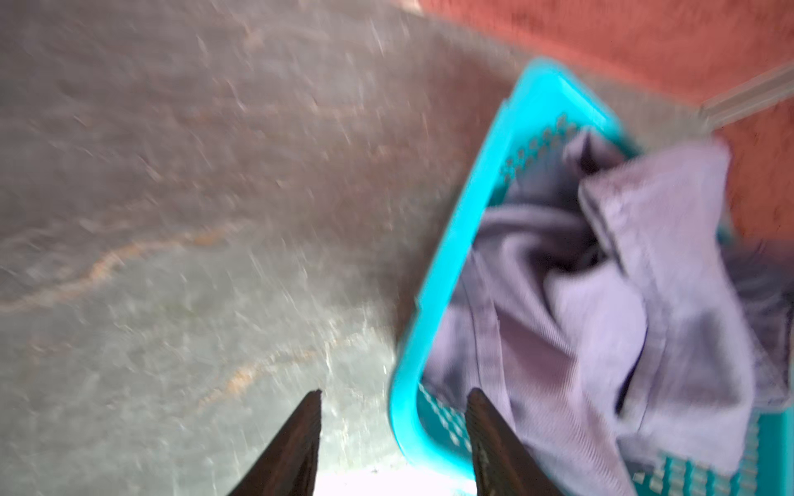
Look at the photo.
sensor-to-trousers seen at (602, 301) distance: 20.1 cm.
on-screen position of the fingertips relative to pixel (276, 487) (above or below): Above.
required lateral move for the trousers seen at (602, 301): Right.
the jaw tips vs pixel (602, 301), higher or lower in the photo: Lower.
